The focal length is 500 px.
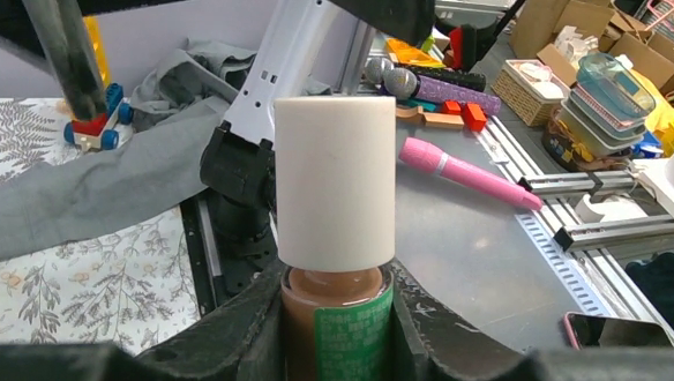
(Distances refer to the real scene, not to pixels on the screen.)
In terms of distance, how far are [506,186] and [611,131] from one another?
183.3cm

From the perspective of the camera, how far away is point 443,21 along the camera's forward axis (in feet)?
4.310

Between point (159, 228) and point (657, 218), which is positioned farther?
point (657, 218)

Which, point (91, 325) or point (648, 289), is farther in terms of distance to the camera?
point (648, 289)

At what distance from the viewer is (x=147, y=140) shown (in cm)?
61.4

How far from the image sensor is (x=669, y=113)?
271.2 cm

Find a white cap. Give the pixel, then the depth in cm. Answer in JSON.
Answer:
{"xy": [335, 185], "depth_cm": 8.8}

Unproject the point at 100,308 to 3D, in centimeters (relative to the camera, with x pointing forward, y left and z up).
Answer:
(50.7, 24.2, -12.1)

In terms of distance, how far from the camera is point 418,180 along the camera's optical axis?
772 mm

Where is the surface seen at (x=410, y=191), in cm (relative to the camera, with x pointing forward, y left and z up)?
(74.9, -11.1, -0.1)

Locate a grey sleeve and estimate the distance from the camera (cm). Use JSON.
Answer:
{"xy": [84, 191], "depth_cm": 56.2}

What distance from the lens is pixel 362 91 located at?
0.918m

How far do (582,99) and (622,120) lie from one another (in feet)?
0.683

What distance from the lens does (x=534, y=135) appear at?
2.630 metres

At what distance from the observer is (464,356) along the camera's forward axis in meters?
0.074

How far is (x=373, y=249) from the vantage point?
0.305ft

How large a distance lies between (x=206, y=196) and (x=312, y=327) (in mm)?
571

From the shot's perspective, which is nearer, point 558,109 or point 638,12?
point 558,109

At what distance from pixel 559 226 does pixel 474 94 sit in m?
0.303
